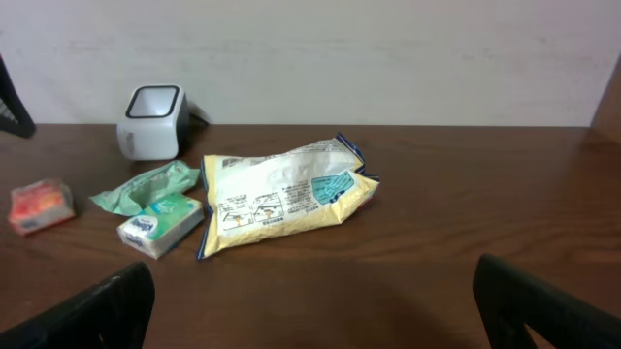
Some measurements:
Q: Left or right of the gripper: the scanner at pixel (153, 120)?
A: Left
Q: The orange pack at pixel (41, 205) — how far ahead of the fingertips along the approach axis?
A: Around 22.6 cm
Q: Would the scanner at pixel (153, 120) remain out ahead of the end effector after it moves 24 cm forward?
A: Yes
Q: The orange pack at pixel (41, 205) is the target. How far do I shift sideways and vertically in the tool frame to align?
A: Left: 29.7 cm / down: 10.5 cm
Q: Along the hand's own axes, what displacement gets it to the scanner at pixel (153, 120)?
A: Left: 23.1 cm / down: 5.1 cm / forward: 38.1 cm
